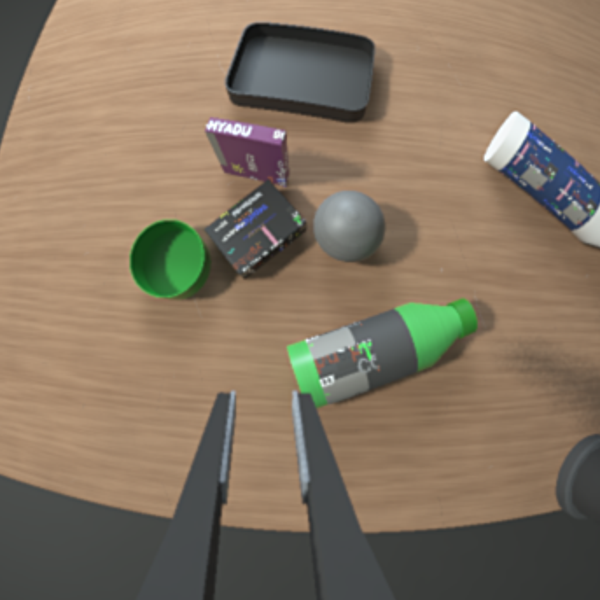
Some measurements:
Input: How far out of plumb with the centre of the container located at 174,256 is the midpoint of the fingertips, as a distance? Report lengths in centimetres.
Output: 12.7
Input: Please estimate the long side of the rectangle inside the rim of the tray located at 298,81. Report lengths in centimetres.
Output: 13.2
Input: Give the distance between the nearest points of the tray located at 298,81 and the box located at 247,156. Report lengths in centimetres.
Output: 6.1
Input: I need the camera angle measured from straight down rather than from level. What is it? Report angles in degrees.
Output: 6
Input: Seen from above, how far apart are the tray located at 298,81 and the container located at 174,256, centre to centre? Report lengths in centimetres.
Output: 22.6
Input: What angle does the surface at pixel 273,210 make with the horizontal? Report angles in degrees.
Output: 0
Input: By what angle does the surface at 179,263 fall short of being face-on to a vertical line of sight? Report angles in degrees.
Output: 0
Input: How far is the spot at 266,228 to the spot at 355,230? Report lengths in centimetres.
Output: 7.2
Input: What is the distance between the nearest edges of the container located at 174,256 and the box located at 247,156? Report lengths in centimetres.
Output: 6.1
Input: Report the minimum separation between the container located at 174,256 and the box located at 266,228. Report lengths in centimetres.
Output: 0.6
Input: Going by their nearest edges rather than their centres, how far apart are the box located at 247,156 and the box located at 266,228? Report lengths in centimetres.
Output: 0.6
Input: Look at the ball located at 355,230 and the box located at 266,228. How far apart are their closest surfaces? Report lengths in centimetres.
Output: 0.5
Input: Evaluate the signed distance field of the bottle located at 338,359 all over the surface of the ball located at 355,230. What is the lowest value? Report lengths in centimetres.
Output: 4.3
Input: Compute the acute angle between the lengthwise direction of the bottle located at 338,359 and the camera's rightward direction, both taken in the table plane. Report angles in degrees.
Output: 19
